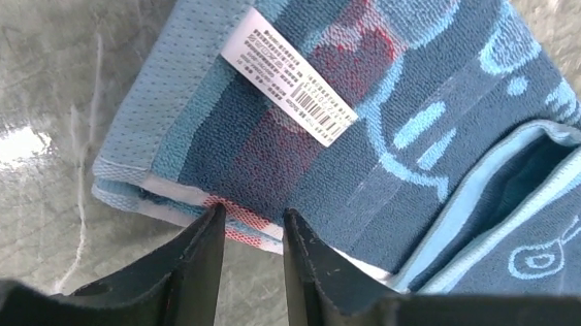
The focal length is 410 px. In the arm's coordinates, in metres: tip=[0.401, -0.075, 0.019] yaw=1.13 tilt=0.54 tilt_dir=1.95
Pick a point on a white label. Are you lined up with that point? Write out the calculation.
White label: at (256, 51)
Going straight down, the gripper lands at: (248, 210)
Offset right in the image ~ 0.002 m
Offset up in the image ~ 0.059 m
Image right, in the arm's axes = (cos(yaw), sin(yaw)) = (cos(1.13), sin(1.13)) = (0.427, 0.904)
Image up, in the arm's axes = (-sin(yaw), cos(yaw)) = (-0.904, 0.427)
Move = offset right * image right + offset up * image up = 0.002 * (0.427, 0.904) + 0.059 * (-0.904, 0.427) = (-0.052, 0.027) m
New position = tip + move = (0.401, -0.075) + (-0.052, 0.027) = (0.349, -0.048) m
Length of the move = sqrt((-0.052)**2 + 0.027**2) = 0.059 m
Lined up (within 0.02 m)? 0.059 >= 0.02, so no
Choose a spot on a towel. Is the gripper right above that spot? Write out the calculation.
Towel: at (458, 186)
Going straight down, the gripper lands at: (248, 210)
Offset right in the image ~ 0.104 m
Offset up in the image ~ -0.010 m, after correcting for the viewing angle (in raw pixels, the point is above the landing spot)
Image right, in the arm's axes = (cos(yaw), sin(yaw)) = (cos(1.13), sin(1.13)) = (0.427, 0.904)
Image up, in the arm's axes = (-sin(yaw), cos(yaw)) = (-0.904, 0.427)
Move = offset right * image right + offset up * image up = 0.104 * (0.427, 0.904) + (-0.010) * (-0.904, 0.427) = (0.053, 0.090) m
New position = tip + move = (0.401, -0.075) + (0.053, 0.090) = (0.454, 0.015) m
Length of the move = sqrt(0.053**2 + 0.090**2) = 0.104 m
Lined up (within 0.02 m)? 0.104 >= 0.02, so no
